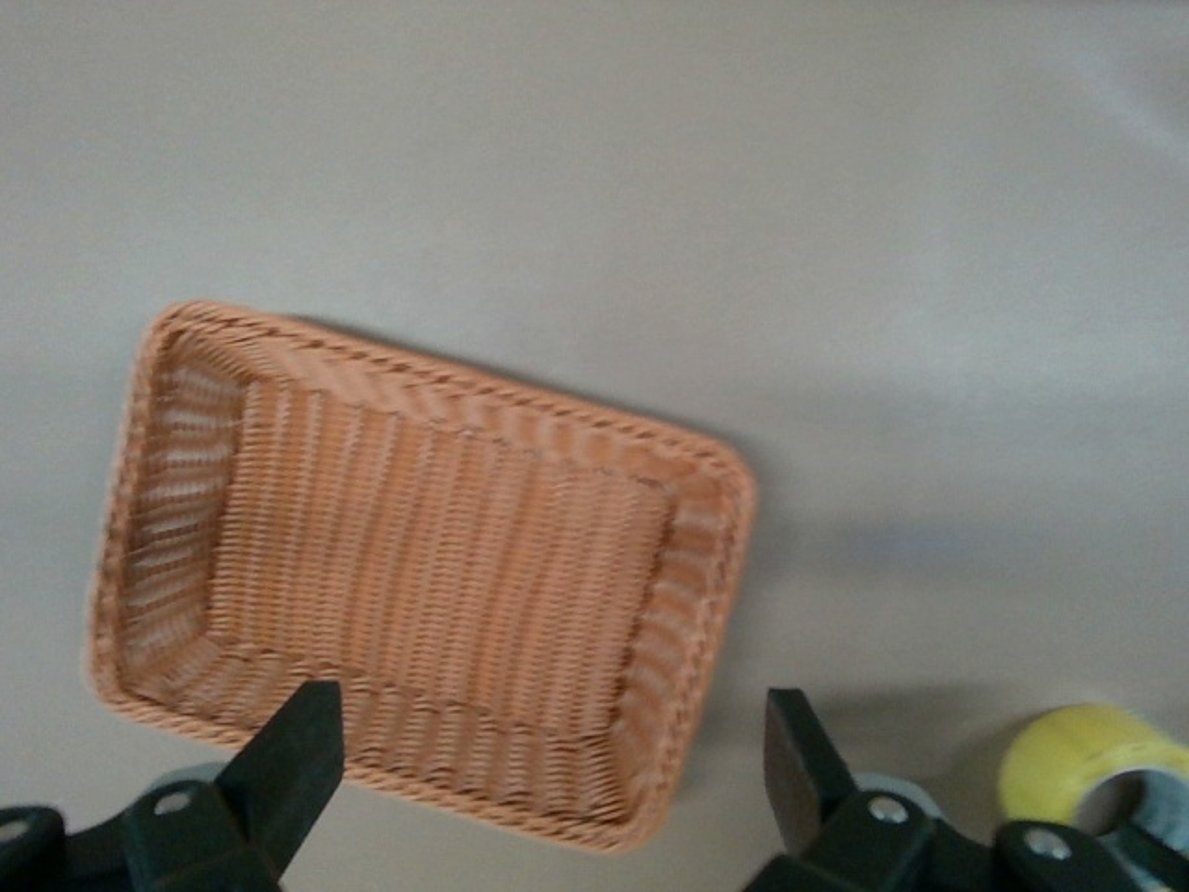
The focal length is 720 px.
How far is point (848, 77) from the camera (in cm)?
42.1
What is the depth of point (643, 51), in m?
0.42
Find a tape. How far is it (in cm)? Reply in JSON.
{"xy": [1076, 762], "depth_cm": 42.1}
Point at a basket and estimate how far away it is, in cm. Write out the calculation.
Position in the image: (177, 393)
Endpoints: (111, 490), (711, 661)
Size in the image = sqrt((711 - 111)^2 + (661 - 490)^2) = 624 px
Actual size: about 34.4 cm
Depth = focal length * actual size / size in the image = 720 * 34.4 / 624 = 39.7 cm
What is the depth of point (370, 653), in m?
0.46
